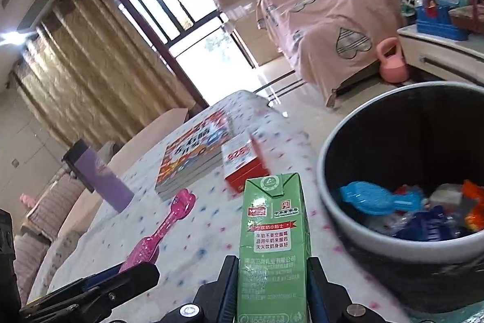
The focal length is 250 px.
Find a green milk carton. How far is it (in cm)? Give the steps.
Location: (274, 241)
Edges: (239, 256), (310, 255)
Span in pixels = √((310 − 239)² + (256 − 255)²) = 71 px
Physical span ≈ 3.3 cm
Depth = focal length × physical span / span in pixels = 250 × 3.3 / 71 = 11.6 cm
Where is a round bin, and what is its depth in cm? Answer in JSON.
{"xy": [426, 134], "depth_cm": 24.9}
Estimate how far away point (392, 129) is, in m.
0.256
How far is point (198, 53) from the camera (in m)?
3.086
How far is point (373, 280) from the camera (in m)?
0.153
